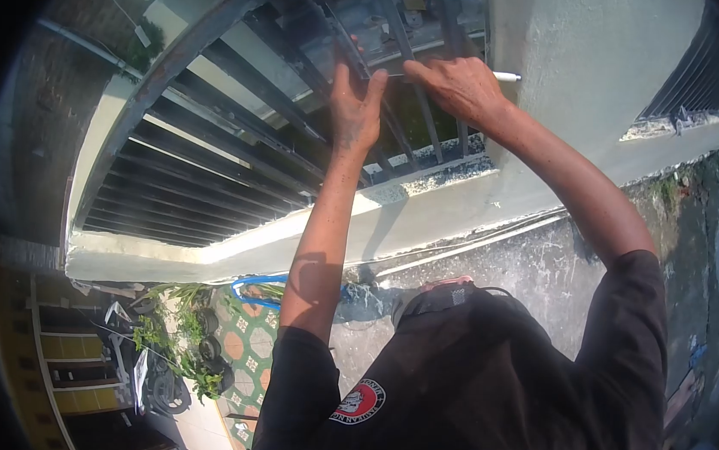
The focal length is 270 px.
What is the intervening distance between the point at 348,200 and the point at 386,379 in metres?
0.233

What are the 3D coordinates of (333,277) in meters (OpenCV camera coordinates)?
(-0.035, 0.072, 0.356)

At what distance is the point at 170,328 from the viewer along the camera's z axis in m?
1.967

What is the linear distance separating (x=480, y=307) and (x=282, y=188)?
1.668 feet

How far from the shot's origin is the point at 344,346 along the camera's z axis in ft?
6.361

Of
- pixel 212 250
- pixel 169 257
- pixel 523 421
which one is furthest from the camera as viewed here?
pixel 212 250

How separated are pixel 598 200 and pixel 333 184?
0.321m

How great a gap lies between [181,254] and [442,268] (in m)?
1.576

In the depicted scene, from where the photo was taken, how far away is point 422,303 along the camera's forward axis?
48.3 centimetres

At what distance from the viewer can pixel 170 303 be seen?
2.068 m

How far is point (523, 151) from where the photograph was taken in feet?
0.824

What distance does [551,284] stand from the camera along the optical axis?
4.729 ft

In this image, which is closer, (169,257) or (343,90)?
(343,90)

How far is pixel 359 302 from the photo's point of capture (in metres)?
2.012

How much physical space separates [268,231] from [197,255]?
0.377 meters

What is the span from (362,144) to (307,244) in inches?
5.78

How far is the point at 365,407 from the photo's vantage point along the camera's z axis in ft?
0.767

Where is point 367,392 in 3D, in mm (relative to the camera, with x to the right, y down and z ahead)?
(6, 189, 257)

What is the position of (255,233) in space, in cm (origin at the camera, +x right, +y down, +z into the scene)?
(-34.7, 2.7, 83.4)

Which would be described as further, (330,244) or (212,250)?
(212,250)

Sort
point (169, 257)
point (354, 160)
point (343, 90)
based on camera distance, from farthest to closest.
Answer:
point (169, 257)
point (354, 160)
point (343, 90)

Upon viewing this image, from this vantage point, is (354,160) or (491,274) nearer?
(354,160)

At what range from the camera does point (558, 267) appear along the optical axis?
1.439 meters
